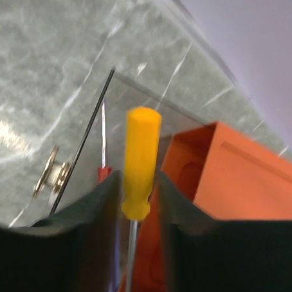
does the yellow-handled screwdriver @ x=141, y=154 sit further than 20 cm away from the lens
No
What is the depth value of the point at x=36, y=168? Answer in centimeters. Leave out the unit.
27.9
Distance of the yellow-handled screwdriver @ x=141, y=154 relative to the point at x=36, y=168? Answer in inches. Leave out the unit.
7.6
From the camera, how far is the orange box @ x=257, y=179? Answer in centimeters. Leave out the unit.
20.7
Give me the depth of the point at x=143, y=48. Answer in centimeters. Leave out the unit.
34.4
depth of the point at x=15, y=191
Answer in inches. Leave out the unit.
10.6
